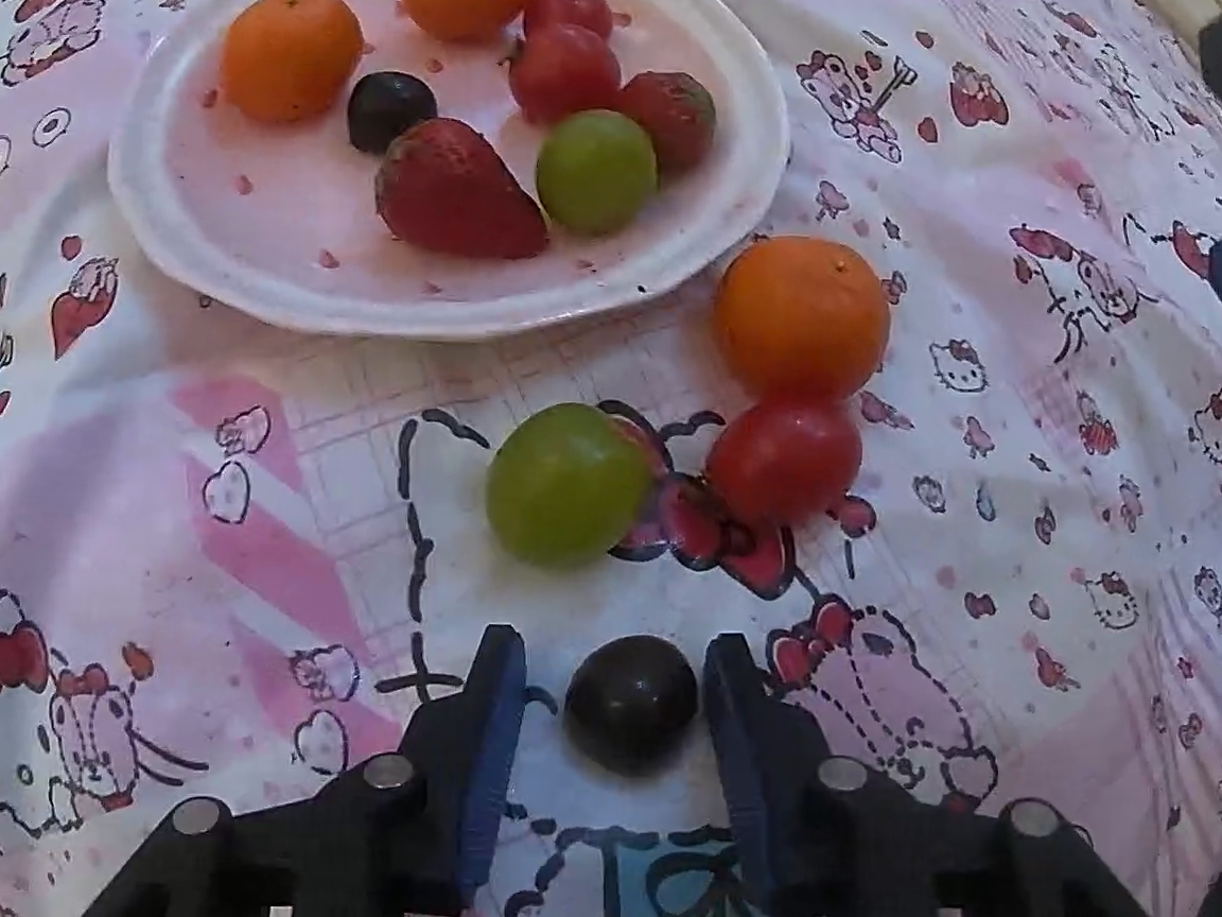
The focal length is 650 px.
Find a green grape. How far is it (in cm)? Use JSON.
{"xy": [569, 483], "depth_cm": 12.2}
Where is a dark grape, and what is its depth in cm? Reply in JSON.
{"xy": [632, 703], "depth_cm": 10.9}
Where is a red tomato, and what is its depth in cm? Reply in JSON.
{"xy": [784, 462], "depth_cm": 13.5}
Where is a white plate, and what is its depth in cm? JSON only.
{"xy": [439, 313], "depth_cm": 12.6}
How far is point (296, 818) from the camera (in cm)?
7.0
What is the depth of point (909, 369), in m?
0.17
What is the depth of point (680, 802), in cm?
10.9
